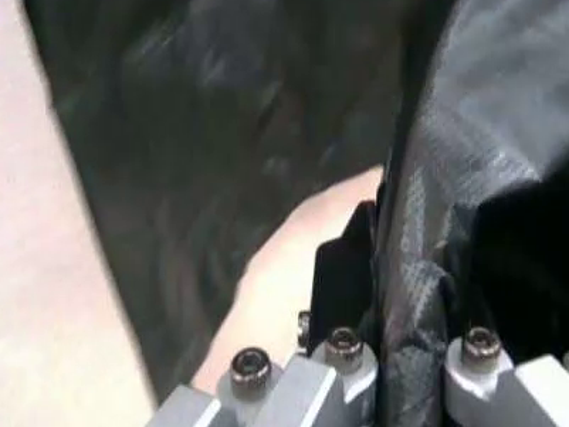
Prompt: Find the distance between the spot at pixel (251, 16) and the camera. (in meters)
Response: 0.267

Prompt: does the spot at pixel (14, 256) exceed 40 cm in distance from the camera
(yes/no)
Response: no

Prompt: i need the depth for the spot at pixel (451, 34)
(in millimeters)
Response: 106

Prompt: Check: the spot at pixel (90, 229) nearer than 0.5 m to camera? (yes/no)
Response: yes

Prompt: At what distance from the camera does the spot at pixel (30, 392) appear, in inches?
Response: 11.6

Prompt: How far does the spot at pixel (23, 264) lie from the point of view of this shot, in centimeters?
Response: 27.1

